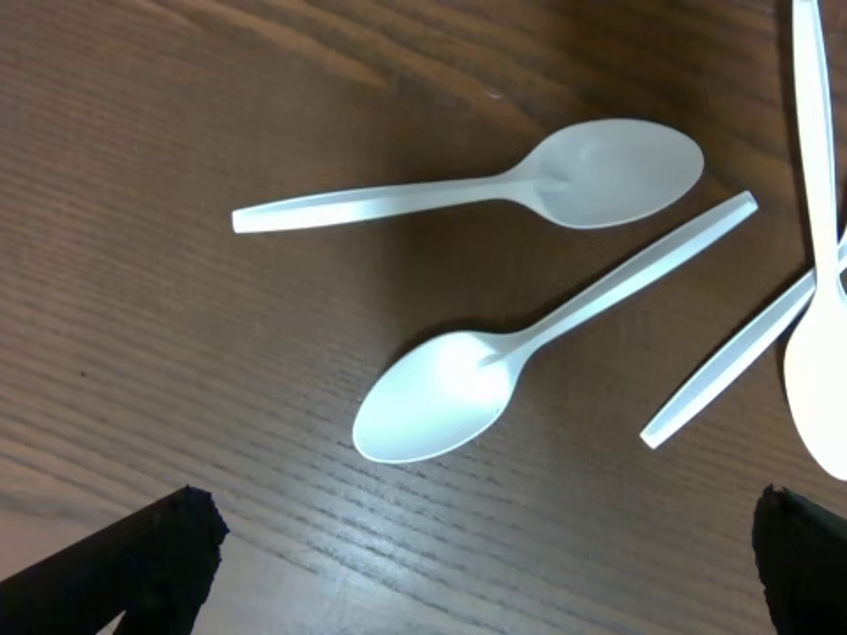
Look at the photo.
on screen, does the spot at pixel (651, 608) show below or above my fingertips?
The spot at pixel (651, 608) appears below the fingertips in the image.
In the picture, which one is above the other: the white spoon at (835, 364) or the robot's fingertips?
The white spoon at (835, 364) appears above the robot's fingertips in the picture.
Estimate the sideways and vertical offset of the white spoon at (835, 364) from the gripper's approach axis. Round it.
The gripper should go 13 centimetres right and 3 centimetres down.
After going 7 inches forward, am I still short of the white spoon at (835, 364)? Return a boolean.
false
